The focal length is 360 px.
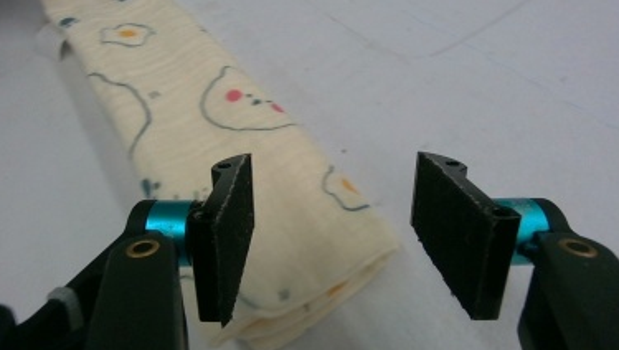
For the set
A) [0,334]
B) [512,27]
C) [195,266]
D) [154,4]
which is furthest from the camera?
[154,4]

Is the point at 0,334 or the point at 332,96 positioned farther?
the point at 332,96

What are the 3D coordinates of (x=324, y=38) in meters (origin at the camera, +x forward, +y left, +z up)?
(0.223, -0.009, 0.085)

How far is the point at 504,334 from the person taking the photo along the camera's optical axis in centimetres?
12.2

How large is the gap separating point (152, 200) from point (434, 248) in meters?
0.069

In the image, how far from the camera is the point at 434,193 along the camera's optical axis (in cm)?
9.1

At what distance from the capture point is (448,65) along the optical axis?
199 millimetres

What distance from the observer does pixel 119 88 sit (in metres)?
0.185

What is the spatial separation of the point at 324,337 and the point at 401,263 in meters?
0.040

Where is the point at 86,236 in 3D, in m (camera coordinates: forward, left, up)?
(0.159, 0.101, -0.028)

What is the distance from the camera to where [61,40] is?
253mm

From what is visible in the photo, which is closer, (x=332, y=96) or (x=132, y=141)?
(x=132, y=141)

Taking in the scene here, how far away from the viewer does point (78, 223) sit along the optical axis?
163 millimetres

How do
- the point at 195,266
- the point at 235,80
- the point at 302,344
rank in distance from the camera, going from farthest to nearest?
the point at 235,80
the point at 302,344
the point at 195,266

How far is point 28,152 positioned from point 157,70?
3.39 inches

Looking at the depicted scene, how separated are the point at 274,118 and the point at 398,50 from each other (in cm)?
9.5

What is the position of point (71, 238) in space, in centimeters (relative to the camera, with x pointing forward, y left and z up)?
(15.9, 10.8, -2.9)

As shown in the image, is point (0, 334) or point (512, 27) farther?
point (512, 27)

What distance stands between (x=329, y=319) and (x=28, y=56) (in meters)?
0.278

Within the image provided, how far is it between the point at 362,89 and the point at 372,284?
10.5 centimetres

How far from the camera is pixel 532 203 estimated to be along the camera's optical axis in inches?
3.14

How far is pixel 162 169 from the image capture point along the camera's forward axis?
150 millimetres

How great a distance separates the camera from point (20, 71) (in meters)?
0.239
